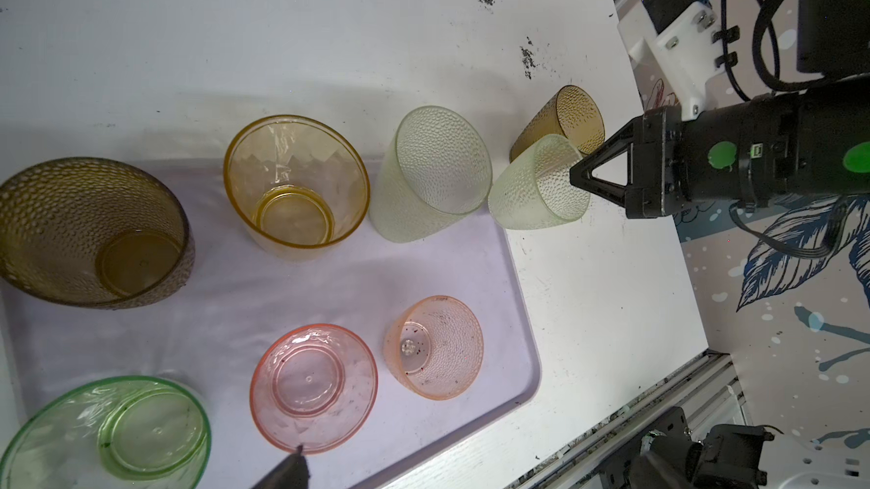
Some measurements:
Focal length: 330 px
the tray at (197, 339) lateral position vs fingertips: 19.6 cm to the left.
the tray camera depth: 24.2 cm.
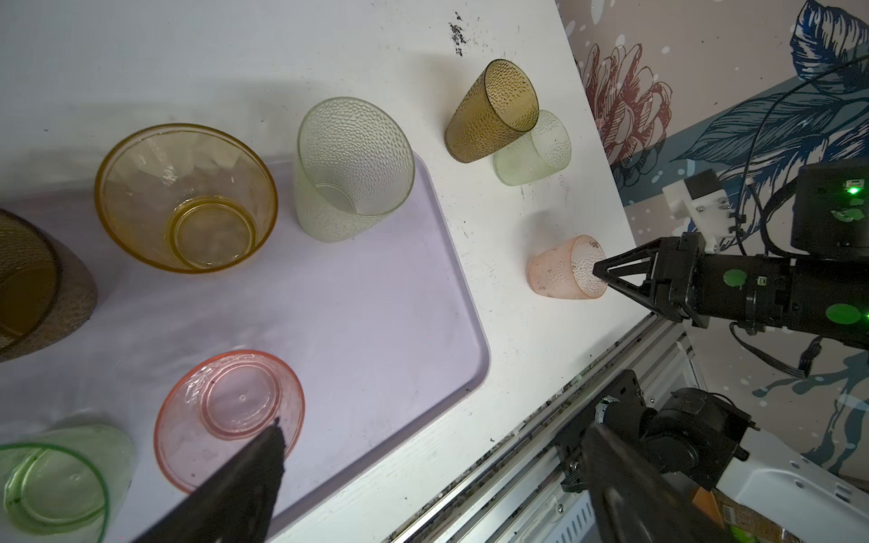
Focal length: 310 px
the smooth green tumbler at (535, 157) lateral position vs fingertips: 12.4 cm to the right.
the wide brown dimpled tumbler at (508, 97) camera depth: 36.2 cm.
